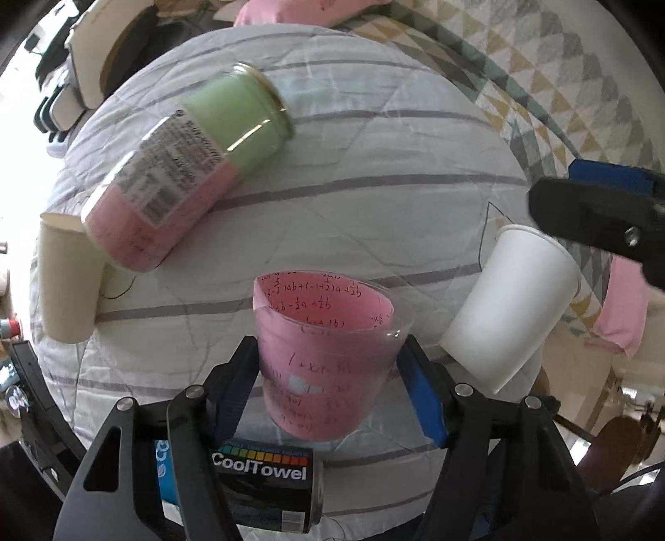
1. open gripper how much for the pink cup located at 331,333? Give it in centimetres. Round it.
5cm.
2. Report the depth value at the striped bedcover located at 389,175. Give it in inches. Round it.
6in.
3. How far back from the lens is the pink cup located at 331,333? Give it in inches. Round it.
3in.
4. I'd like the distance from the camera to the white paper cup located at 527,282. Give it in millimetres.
104mm.
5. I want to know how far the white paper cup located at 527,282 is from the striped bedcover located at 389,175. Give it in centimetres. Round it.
11cm.
